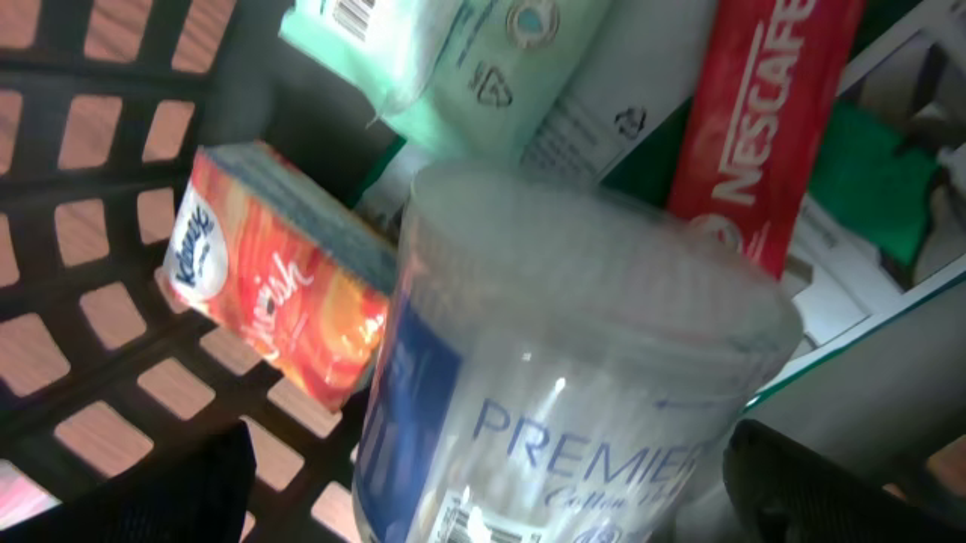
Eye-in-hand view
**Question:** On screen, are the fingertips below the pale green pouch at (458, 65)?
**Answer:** yes

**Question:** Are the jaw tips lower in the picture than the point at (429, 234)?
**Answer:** yes

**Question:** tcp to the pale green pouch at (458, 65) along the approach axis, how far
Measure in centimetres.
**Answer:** 6.3 centimetres

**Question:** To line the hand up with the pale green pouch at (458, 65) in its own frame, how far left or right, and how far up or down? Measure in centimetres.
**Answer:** left: 0.6 centimetres, up: 6.5 centimetres

